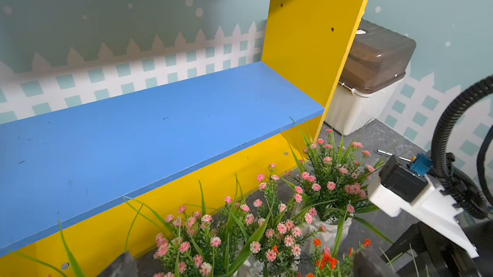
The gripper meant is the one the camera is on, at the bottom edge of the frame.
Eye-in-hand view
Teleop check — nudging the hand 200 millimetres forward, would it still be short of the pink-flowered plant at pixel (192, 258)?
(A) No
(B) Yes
A
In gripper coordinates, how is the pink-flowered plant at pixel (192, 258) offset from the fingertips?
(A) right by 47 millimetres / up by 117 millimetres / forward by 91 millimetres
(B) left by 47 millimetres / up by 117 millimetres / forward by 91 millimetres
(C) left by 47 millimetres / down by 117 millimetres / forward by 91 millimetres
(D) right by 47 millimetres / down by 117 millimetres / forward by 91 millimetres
C
